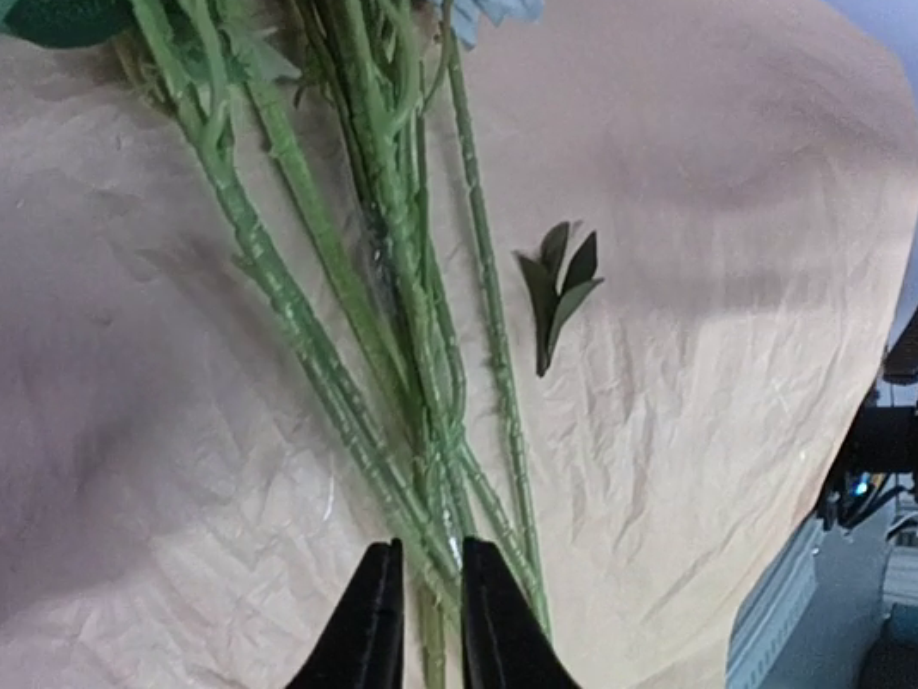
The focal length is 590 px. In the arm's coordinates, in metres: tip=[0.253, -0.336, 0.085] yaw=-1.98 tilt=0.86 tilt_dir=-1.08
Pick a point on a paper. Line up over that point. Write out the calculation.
Paper: at (124, 507)
Going straight down, the gripper lands at: (285, 496)
Offset right in the picture ~ -0.044 m
Offset up in the picture ~ -0.001 m
Picture right, in the arm's axes = (cos(yaw), sin(yaw)) = (cos(-1.98), sin(-1.98)) = (-0.398, -0.917)
Picture up, in the arm's axes = (-sin(yaw), cos(yaw)) = (0.917, -0.398)
Move = offset right * picture right + offset up * picture up = -0.044 * (-0.398, -0.917) + (-0.001) * (0.917, -0.398) = (0.017, 0.041) m
Goal = tip + move = (0.253, -0.336) + (0.017, 0.041) = (0.270, -0.295) m
Distance to move = sqrt(0.017**2 + 0.041**2) = 0.044 m
Already lined up (within 0.02 m)? 0.044 >= 0.02, so no
